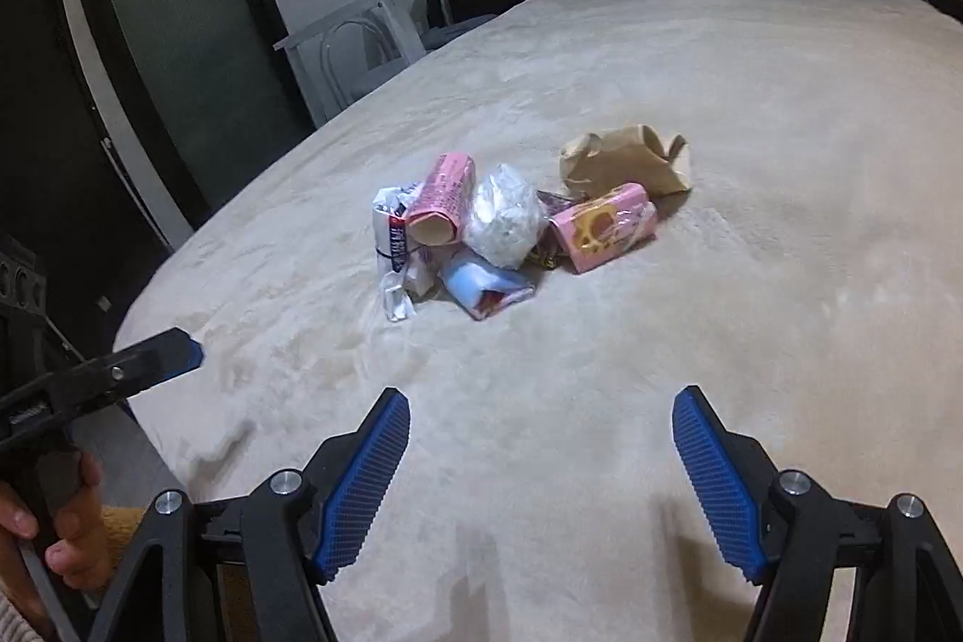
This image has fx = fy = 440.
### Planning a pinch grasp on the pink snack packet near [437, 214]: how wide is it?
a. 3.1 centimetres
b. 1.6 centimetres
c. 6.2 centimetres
a

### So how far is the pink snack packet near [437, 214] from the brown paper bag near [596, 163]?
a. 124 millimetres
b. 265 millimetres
a

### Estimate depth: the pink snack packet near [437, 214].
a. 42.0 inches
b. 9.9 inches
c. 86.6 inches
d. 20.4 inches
b

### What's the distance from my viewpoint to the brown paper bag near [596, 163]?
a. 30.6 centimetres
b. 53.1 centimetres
a

